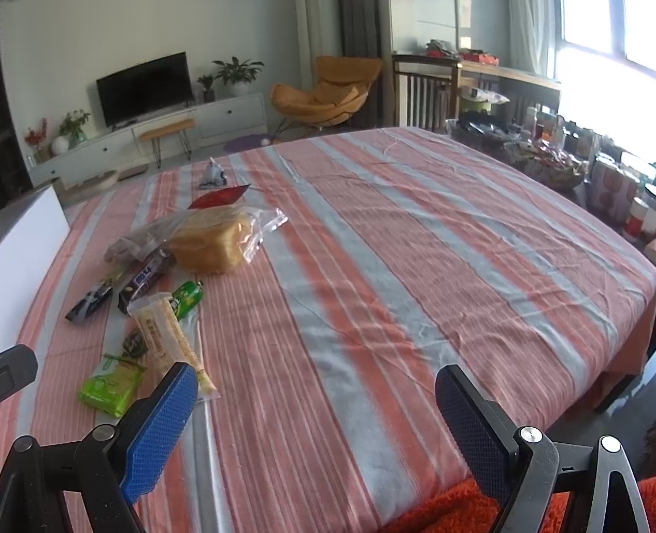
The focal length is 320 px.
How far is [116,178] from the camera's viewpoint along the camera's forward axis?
2211mm

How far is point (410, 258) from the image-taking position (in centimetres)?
33.6

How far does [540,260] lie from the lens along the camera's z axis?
321 mm

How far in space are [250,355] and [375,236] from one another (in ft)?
0.670

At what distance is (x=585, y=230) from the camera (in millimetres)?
373

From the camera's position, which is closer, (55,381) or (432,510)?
(432,510)

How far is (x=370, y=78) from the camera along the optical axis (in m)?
2.151

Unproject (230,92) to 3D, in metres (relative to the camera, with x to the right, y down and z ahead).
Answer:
(-0.863, -1.593, 2.516)

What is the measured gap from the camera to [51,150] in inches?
79.67

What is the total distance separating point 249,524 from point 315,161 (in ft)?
1.876

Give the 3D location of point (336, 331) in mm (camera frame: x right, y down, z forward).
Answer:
(7, 53, 260)

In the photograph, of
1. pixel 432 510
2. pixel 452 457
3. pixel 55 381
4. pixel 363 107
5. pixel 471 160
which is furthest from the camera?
pixel 363 107

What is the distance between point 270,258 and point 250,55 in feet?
9.557

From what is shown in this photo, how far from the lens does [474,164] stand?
56.9 cm

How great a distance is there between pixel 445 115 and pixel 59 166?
10.712 ft

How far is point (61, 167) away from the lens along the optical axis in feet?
6.865

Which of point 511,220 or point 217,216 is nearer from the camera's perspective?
point 217,216
